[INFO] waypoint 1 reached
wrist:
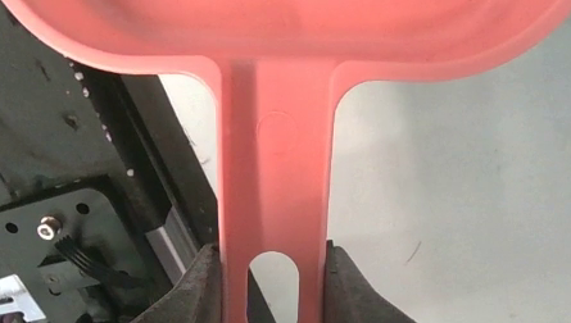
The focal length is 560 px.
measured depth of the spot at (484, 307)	27.1cm
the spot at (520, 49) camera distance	11.9cm
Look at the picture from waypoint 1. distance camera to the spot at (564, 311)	26.7cm
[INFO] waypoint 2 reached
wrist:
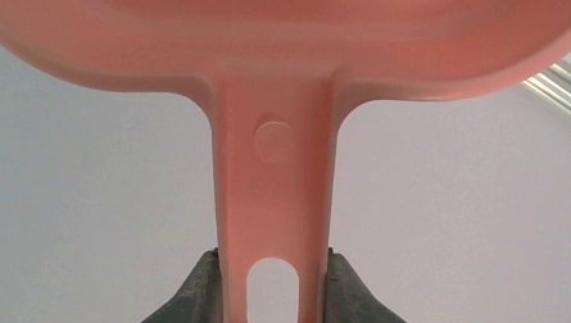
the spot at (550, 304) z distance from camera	51.9cm
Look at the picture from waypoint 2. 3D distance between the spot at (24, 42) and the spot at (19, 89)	36.8cm
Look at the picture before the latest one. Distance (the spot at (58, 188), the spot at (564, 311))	25.1cm
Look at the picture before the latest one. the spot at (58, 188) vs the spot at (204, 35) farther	the spot at (58, 188)
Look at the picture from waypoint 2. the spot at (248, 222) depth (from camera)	12.8cm
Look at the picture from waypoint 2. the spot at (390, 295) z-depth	47.7cm
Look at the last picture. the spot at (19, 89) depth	44.3cm
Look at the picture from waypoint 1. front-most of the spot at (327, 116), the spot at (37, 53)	the spot at (327, 116)
